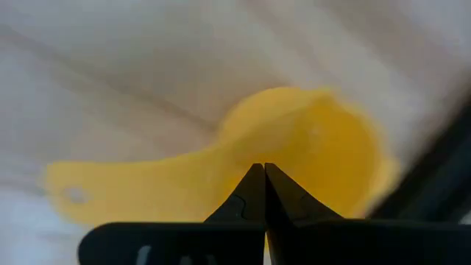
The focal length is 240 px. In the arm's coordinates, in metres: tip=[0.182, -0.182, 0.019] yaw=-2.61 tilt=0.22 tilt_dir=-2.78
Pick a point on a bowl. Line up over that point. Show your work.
Bowl: at (243, 150)
Going straight down, the gripper lands at: (240, 139)
Gap right in the picture ≈ 0.001 m
Gap up in the picture ≈ -0.008 m
Picture right, in the arm's axes = (cos(yaw), sin(yaw)) = (cos(-2.61), sin(-2.61)) = (-0.862, -0.507)
Picture up, in the arm's axes = (-sin(yaw), cos(yaw)) = (0.507, -0.862)
Move = gap right · picture right + gap up · picture up = 0.001 · (-0.862, -0.507) + (-0.008) · (0.507, -0.862) = (-0.005, 0.006) m
Goal = tip + move = (0.182, -0.182) + (-0.005, 0.006) = (0.177, -0.176) m
Distance to move = √((-0.005)² + 0.006²) = 0.008 m
Lined up already (within 0.02 m)? 0.008 < 0.02, so yes
